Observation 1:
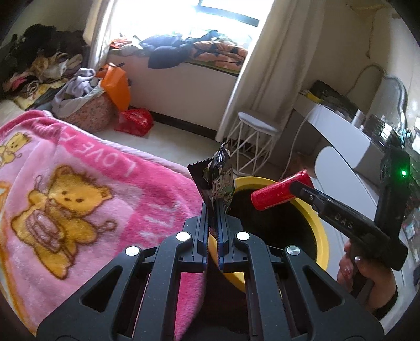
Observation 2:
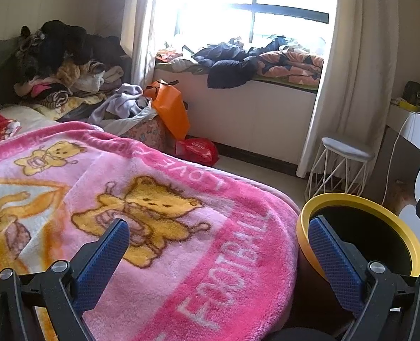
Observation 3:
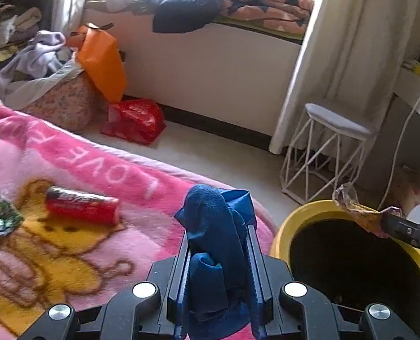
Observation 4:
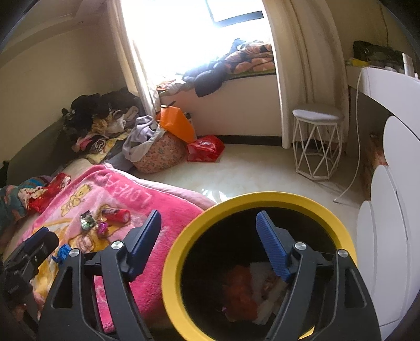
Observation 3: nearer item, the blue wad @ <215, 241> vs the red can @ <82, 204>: The blue wad.
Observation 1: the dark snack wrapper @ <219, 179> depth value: 110 mm.
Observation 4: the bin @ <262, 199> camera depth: 268 mm.
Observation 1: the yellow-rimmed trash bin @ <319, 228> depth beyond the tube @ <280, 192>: 73 mm.
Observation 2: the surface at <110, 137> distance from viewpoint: 631 mm.
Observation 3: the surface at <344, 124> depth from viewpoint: 991 mm.
